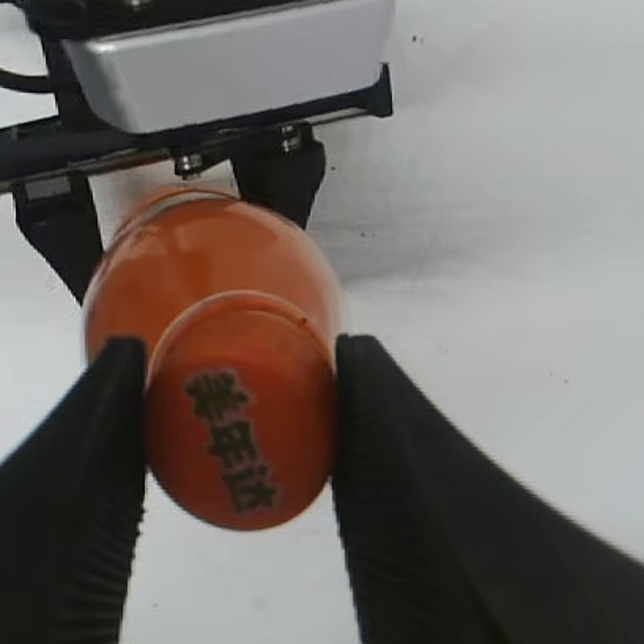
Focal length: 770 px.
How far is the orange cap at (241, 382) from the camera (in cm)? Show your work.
Physical span ~ 3.5 cm
Edges: (241, 293), (241, 529)
Apparent span = 529 - 293 = 236 px
Distance = focal length * physical span / apparent span = 770 * 3.5 / 236 = 11.4 cm
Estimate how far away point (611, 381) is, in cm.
37.8
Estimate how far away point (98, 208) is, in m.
0.340
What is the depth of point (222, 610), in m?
0.359
